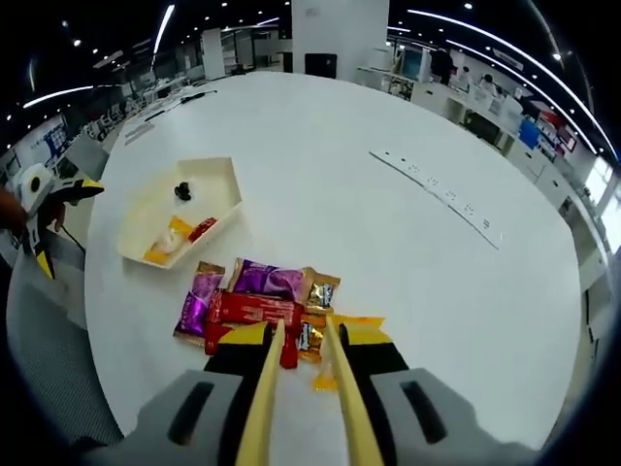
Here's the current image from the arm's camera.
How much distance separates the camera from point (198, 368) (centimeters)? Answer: About 14.1 centimeters.
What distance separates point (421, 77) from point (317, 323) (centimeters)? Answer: About 233.2 centimeters.
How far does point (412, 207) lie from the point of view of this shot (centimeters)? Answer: About 27.1 centimeters.
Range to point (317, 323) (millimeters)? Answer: About 169 millimeters.
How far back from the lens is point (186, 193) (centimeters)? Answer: About 27.1 centimeters.
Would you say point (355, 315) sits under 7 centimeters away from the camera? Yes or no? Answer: No.
